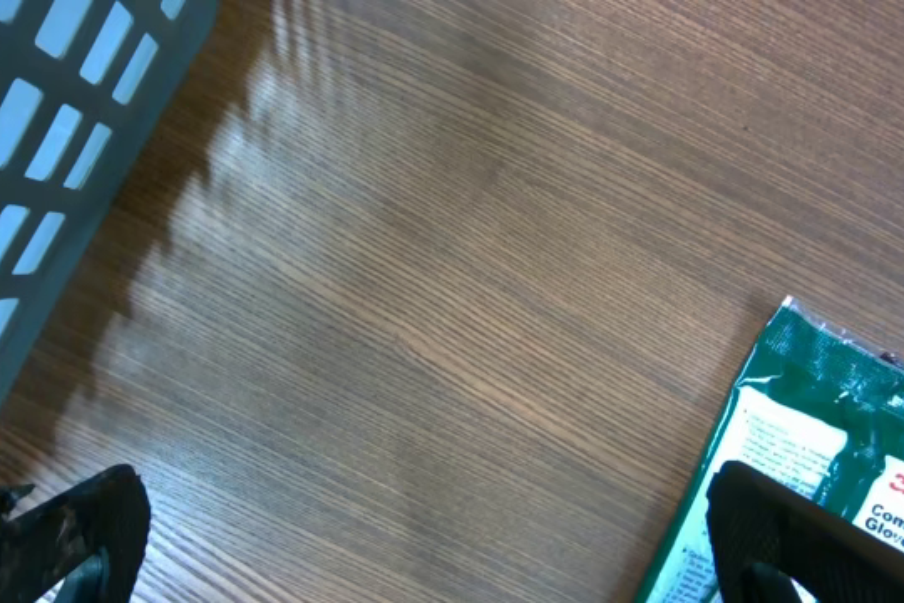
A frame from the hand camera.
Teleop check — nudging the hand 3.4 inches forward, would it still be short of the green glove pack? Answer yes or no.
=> yes
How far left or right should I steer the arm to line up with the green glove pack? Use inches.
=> Best guess: 7.5 inches to the right.
